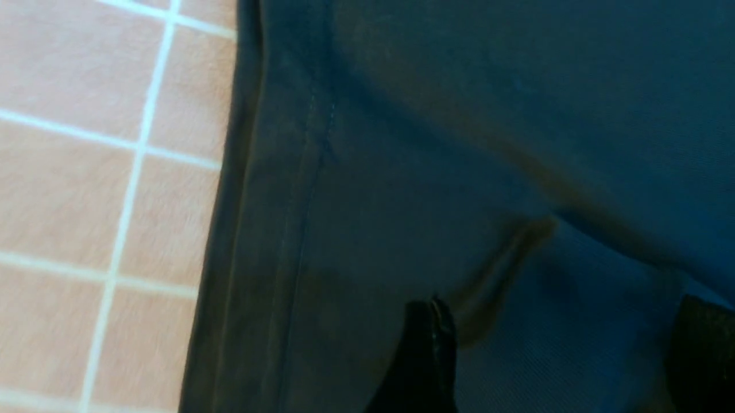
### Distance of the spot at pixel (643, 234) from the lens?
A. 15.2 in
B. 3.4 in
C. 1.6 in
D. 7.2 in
D

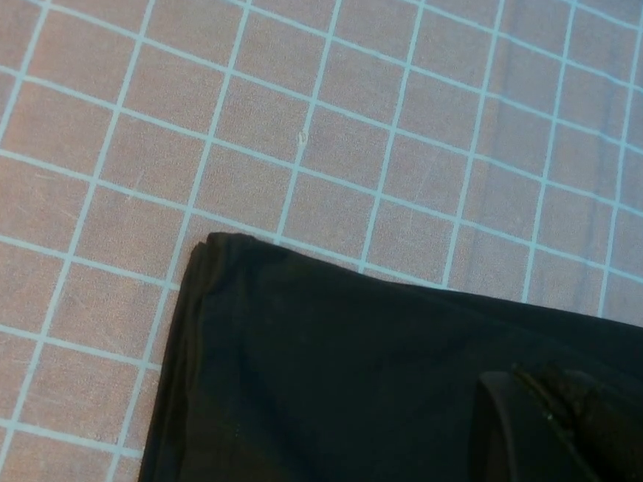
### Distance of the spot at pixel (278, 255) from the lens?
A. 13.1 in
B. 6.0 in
A

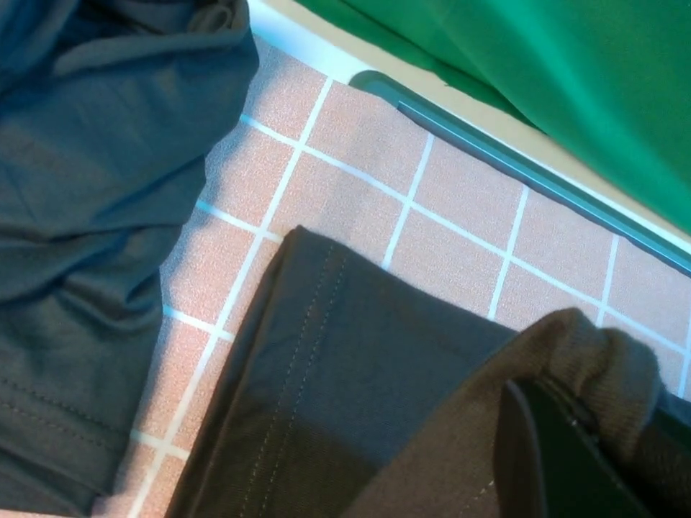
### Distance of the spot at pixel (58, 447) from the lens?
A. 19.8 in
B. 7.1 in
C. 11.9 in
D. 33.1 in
B

